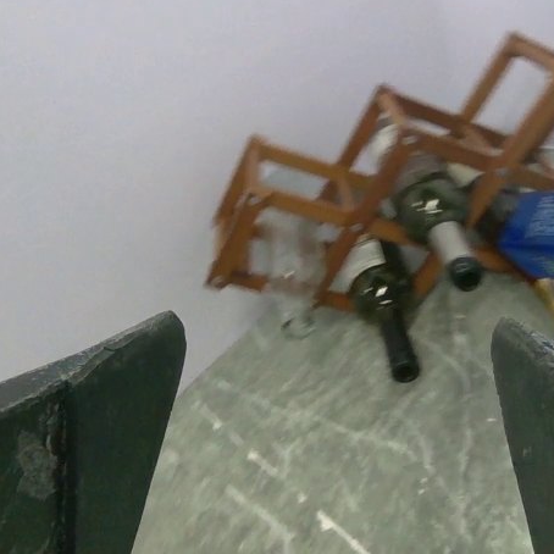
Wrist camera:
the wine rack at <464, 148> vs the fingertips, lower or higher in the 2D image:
higher
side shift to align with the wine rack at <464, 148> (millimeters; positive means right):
+106
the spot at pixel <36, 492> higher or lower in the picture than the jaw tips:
lower
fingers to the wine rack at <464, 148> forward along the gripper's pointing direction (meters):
0.33
